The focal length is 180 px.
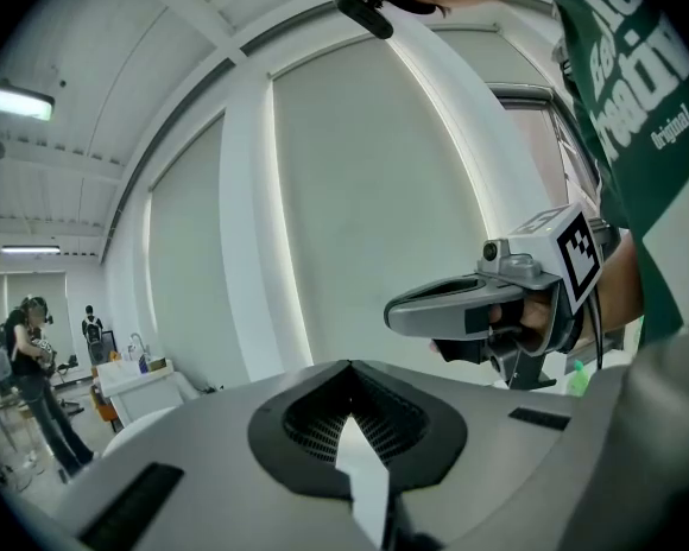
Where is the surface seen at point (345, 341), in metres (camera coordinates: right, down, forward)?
(0.002, 0.262, 0.688)

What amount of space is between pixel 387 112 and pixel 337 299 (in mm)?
841

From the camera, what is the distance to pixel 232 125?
2.250ft

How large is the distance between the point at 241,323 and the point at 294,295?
0.238m

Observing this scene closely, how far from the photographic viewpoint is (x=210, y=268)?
0.923 metres

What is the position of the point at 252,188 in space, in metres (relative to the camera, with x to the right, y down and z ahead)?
(-0.363, -0.344, 0.625)

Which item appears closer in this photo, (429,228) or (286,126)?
(429,228)

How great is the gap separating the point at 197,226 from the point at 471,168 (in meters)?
1.493

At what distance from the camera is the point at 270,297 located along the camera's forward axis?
0.614 meters

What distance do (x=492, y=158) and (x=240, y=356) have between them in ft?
4.532

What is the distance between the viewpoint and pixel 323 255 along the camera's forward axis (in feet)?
2.331

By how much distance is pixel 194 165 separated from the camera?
3.347 feet

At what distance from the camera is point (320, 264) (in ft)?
2.349

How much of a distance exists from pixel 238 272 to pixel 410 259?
2.116ft

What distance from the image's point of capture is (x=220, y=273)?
89.5 centimetres

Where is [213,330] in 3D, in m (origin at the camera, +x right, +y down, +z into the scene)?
(-0.798, 0.336, 0.931)

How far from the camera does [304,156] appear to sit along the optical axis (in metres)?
0.730

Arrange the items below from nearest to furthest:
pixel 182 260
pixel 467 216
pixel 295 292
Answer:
pixel 467 216 < pixel 295 292 < pixel 182 260

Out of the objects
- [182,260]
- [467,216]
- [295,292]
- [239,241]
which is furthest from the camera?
[182,260]

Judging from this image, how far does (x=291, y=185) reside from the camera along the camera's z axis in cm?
75.0

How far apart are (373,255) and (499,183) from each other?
48.1cm

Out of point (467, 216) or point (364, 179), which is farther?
point (364, 179)

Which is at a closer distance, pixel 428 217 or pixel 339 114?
pixel 428 217
